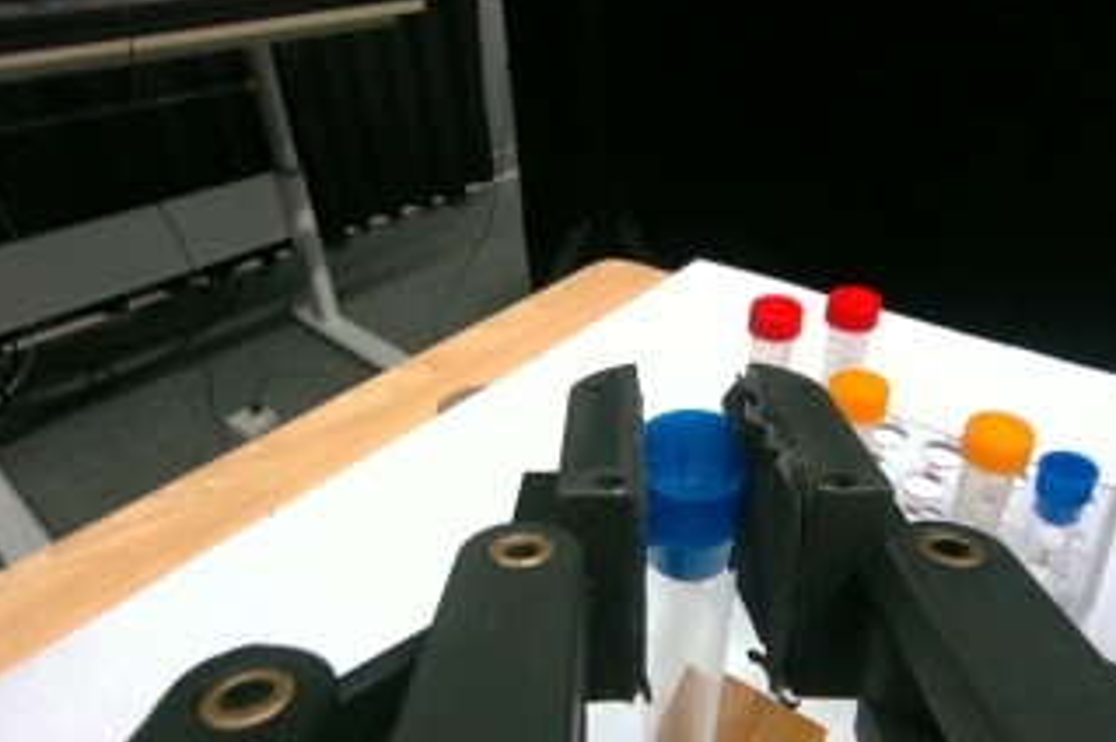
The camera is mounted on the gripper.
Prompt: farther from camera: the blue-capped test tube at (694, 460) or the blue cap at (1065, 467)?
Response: The blue cap

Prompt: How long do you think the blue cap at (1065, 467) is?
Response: 22 mm

